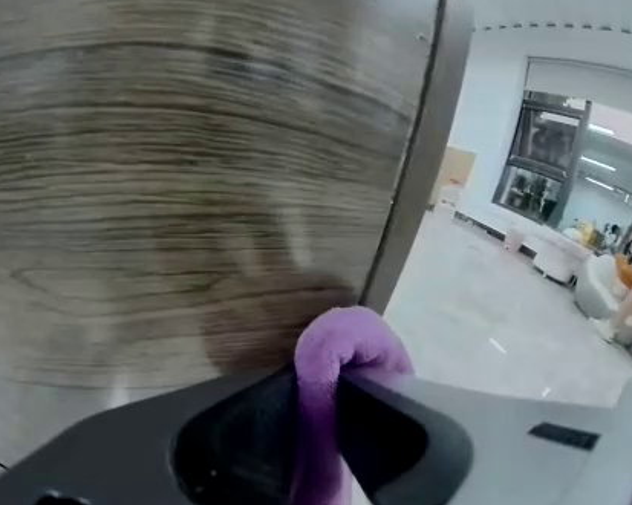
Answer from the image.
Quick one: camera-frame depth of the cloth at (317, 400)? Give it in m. 0.090 metres
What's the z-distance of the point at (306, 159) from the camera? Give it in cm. 7.6 centimetres
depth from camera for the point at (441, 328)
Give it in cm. 88.5 centimetres
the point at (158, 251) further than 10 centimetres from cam no
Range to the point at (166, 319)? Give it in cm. 8.1 centimetres
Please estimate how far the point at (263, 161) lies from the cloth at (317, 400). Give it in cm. 9.7 centimetres
